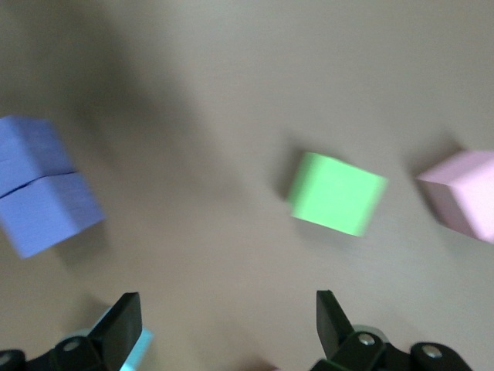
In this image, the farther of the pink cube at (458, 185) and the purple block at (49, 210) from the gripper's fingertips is the pink cube.
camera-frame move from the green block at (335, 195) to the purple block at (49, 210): 25.6 centimetres to the left, 1.4 centimetres down and 0.1 centimetres forward
